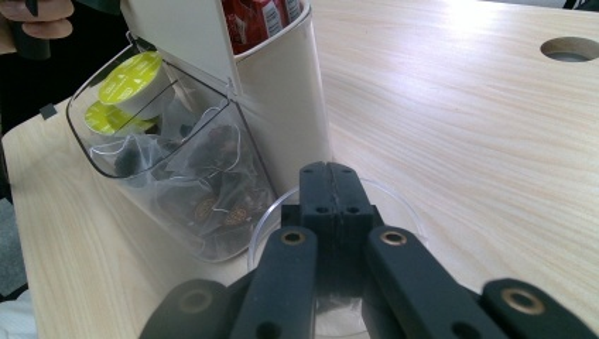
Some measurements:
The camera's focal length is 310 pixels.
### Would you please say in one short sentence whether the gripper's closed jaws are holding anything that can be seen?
No object can be seen held between the gripper's closed jaws.

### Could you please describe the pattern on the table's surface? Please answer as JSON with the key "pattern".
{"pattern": "light wood grain"}

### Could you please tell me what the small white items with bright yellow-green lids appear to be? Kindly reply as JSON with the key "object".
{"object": "capsules"}

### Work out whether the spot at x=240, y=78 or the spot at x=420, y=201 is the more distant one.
The spot at x=420, y=201.

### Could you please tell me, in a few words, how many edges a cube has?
Twelve edges.

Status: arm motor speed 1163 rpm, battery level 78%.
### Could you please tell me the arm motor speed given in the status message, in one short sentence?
The arm motor speed is 1163 rpm.

